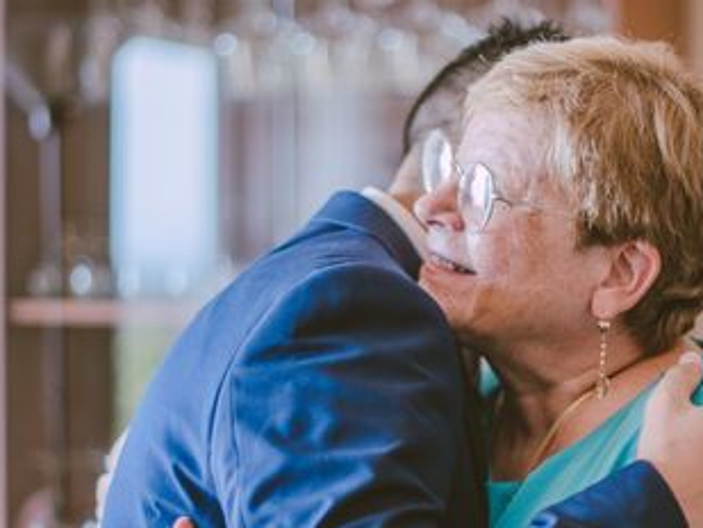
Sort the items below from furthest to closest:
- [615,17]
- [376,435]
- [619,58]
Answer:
1. [615,17]
2. [619,58]
3. [376,435]

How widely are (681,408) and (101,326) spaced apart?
1728mm

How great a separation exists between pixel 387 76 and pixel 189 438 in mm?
1590

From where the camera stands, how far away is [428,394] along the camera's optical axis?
128 centimetres

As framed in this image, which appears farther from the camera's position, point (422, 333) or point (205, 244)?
point (205, 244)

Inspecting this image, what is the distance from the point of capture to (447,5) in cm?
286

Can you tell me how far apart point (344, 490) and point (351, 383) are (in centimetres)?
7

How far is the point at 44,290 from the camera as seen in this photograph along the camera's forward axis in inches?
117

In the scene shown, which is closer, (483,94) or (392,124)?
(483,94)

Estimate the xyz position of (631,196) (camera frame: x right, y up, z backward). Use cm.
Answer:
(21, 5, -144)

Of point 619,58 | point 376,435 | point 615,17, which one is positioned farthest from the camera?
point 615,17

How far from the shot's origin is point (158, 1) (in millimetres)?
2965

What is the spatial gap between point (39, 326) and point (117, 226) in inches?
7.8

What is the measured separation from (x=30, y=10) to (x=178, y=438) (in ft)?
5.55

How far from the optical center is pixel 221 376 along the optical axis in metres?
1.31

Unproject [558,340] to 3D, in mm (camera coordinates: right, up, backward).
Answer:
(166, -61, -1504)

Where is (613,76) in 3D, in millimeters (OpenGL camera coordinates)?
(203, 146, -1458)

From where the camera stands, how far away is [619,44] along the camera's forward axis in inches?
59.1

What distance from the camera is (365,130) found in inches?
113

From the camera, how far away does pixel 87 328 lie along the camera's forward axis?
9.79 feet

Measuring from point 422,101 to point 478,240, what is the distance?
0.36 m

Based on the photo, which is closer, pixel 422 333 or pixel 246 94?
pixel 422 333

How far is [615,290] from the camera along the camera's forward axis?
148 cm
